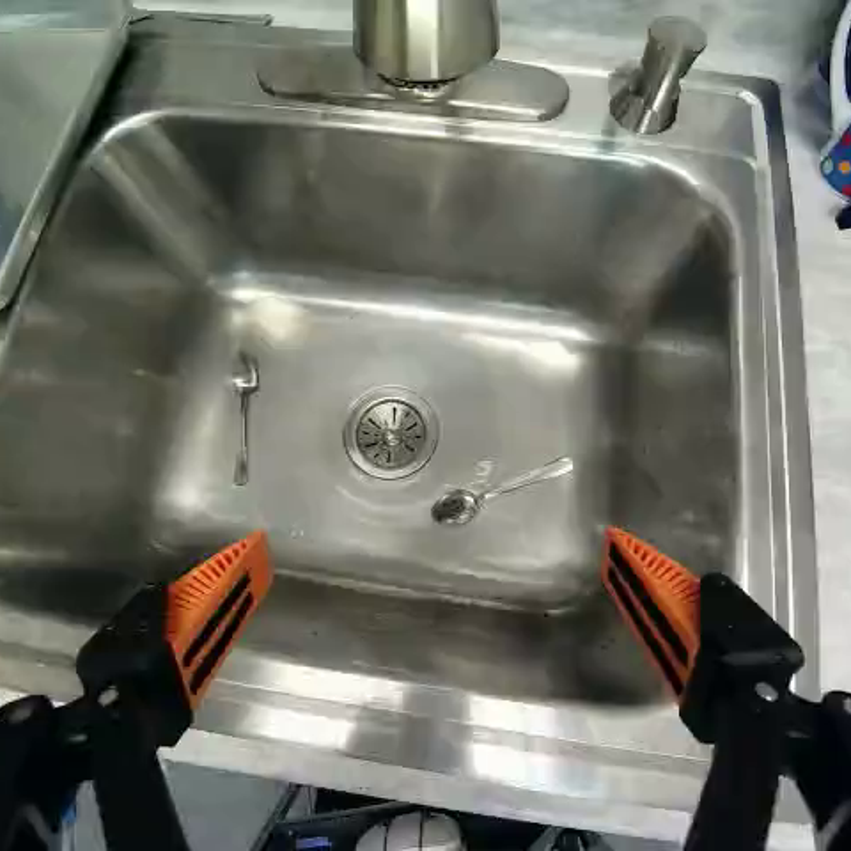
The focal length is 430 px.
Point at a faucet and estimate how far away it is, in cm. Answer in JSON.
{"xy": [426, 38], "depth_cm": 13.8}
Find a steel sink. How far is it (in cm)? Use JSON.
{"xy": [364, 339], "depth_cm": 52.7}
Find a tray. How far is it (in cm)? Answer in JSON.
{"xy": [41, 105], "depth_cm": 35.7}
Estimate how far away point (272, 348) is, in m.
0.524
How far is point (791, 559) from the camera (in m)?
0.269
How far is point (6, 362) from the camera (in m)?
0.319
